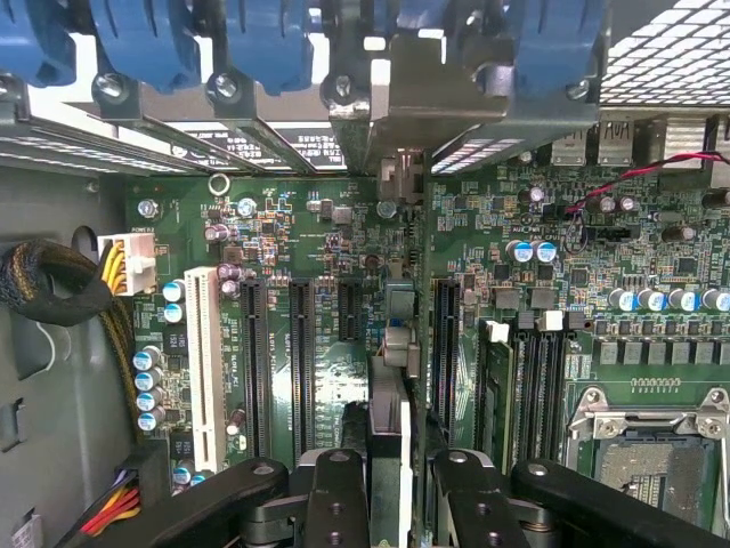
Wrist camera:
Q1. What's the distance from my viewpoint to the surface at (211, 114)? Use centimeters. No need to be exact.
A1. Approximately 8 centimeters.

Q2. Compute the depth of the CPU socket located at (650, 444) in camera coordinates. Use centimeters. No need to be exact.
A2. Approximately 20 centimeters.

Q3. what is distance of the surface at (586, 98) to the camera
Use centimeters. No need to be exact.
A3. Approximately 8 centimeters.

